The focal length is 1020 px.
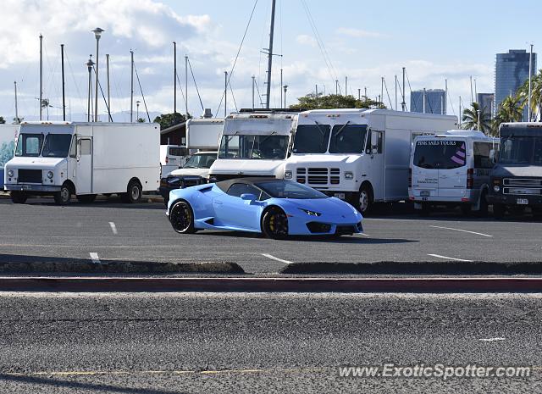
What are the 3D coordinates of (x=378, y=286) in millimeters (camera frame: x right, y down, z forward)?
(1264, 1059, 11992)

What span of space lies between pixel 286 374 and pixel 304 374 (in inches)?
5.2

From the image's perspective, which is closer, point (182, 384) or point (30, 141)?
point (182, 384)

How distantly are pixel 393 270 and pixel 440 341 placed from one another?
15.1ft

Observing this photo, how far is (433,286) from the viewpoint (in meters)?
12.1

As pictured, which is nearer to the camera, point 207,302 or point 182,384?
point 182,384

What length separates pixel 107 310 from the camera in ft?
33.4

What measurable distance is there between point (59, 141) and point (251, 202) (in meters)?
14.5

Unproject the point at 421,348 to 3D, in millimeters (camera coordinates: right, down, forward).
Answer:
(1270, 1281, 8586)

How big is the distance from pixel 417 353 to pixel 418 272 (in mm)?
5291

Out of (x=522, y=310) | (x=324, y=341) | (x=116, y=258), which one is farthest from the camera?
(x=116, y=258)

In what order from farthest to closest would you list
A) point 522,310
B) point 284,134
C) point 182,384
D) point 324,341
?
point 284,134 > point 522,310 > point 324,341 > point 182,384

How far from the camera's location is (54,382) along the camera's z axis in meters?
7.26

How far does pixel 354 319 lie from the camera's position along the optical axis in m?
9.93

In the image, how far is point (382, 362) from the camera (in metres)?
8.05

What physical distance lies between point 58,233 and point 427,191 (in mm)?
12792

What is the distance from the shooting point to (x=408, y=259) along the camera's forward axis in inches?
593

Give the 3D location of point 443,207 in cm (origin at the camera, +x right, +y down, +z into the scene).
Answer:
(570, 34, 3359)

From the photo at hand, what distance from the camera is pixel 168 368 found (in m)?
7.74

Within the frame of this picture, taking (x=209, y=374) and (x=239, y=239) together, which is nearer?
(x=209, y=374)

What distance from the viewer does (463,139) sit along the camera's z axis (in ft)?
96.4

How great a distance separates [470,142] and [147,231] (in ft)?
39.2

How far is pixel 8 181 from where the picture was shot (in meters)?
32.3
